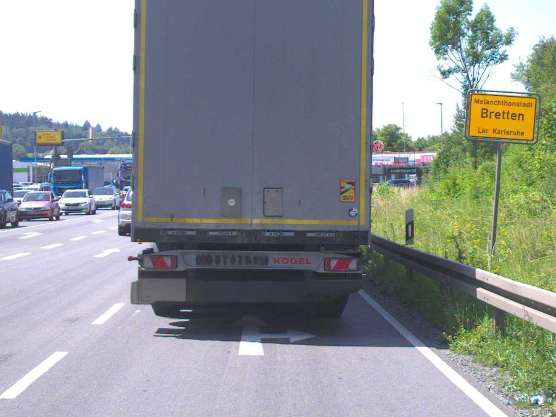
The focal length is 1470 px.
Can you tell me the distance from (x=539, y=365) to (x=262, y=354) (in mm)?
3448

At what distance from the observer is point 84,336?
15486mm

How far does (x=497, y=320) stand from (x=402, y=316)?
3.89m

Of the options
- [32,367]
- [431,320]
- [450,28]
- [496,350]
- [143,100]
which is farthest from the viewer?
[450,28]

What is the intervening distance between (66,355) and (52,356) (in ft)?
0.45

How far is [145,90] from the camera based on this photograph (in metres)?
14.8

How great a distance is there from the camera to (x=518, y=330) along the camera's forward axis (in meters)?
14.2

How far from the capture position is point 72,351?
14.1m

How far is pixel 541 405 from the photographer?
1083 centimetres

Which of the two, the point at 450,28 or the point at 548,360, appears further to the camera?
the point at 450,28

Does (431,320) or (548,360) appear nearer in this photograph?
(548,360)

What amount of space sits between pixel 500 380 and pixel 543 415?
2005mm

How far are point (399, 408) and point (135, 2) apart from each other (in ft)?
20.3

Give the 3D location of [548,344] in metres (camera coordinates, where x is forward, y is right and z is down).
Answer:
(11.68, 2.16, 1.09)

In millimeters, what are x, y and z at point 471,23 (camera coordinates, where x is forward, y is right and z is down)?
(60415, 7989, -7604)

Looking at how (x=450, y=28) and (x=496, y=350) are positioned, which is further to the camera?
(x=450, y=28)

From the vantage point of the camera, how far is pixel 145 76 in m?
14.9

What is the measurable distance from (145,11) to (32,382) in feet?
15.1

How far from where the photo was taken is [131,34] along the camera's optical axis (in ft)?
50.4

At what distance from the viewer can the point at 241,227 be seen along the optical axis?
1526 cm

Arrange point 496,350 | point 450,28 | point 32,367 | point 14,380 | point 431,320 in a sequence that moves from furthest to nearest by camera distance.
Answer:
point 450,28 > point 431,320 > point 496,350 > point 32,367 > point 14,380

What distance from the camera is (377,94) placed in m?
15.3

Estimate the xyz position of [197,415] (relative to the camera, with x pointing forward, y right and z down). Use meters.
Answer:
(10.27, -0.56, 1.44)
